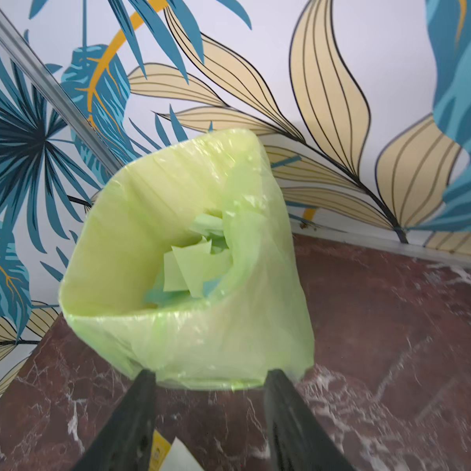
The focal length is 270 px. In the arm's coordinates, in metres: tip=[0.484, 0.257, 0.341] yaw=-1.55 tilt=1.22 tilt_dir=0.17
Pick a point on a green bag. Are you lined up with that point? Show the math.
Green bag: pixel (185, 338)
Where the gripper would land if lowered vertically: (310, 454)
Offset right in the picture ≈ -0.050 m
Offset up in the picture ≈ 0.048 m
Picture right, in the arm's axes = (cos(yaw), sin(yaw)) = (cos(-1.55), sin(-1.55)) = (0.021, -1.000)
Picture up, in the arm's axes = (-sin(yaw), cos(yaw)) = (1.000, 0.021)
Move = offset right × picture right + offset up × picture up = -0.050 × (0.021, -1.000) + 0.048 × (1.000, 0.021) = (0.047, 0.051) m
Goal = tip + move = (0.484, 0.257) + (0.047, 0.051) = (0.531, 0.308) m
Length of the move = √(0.047² + 0.051²) = 0.069 m
Lined up (within 0.02 m)? 0.069 ≥ 0.02, so no
